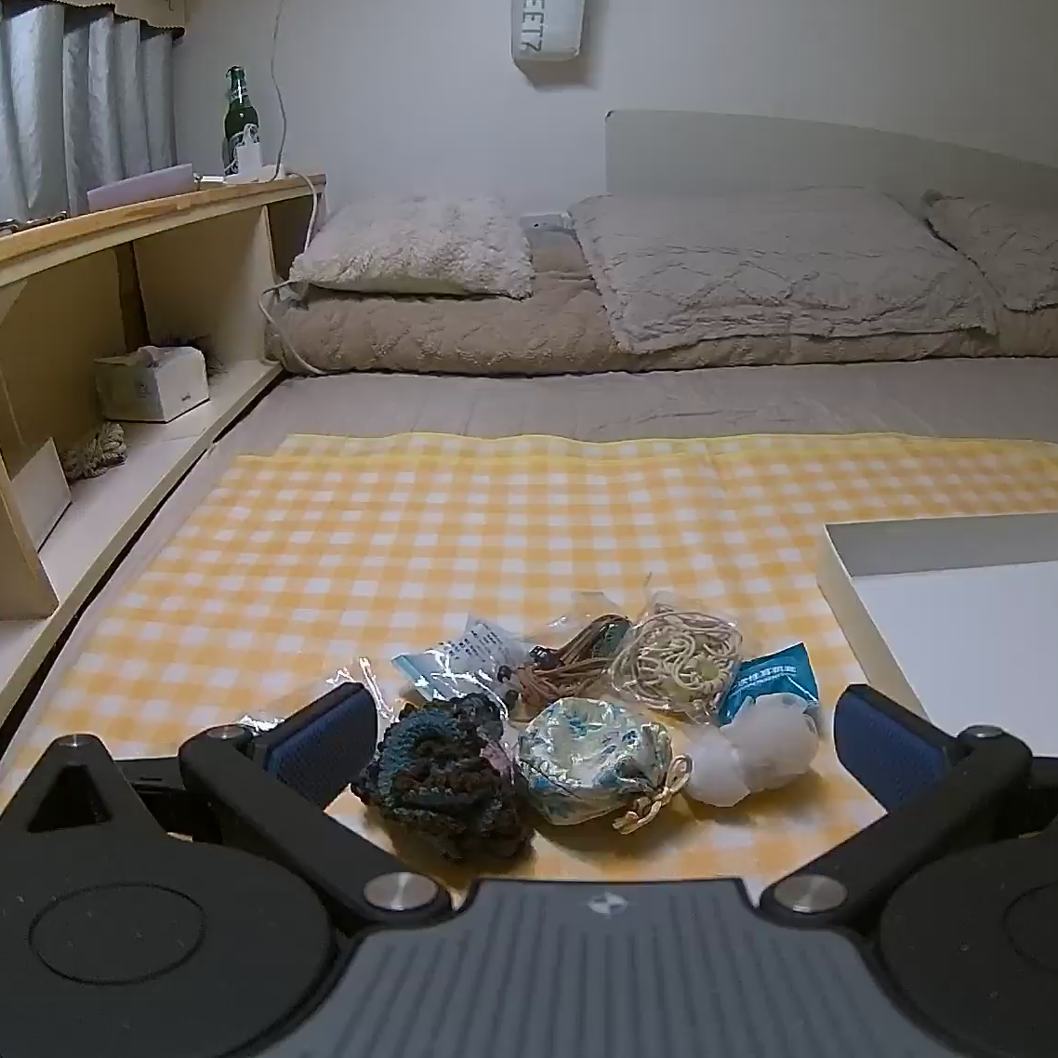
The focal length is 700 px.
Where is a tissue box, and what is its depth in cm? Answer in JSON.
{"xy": [152, 385], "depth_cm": 72.4}
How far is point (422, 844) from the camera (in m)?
0.308
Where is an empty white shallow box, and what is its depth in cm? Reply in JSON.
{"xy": [1045, 641], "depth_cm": 44.4}
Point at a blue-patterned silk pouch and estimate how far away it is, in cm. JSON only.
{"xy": [594, 761], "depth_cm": 31.3}
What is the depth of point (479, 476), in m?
0.691
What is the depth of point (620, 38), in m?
1.088
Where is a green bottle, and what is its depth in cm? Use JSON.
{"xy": [238, 125], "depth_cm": 100.4}
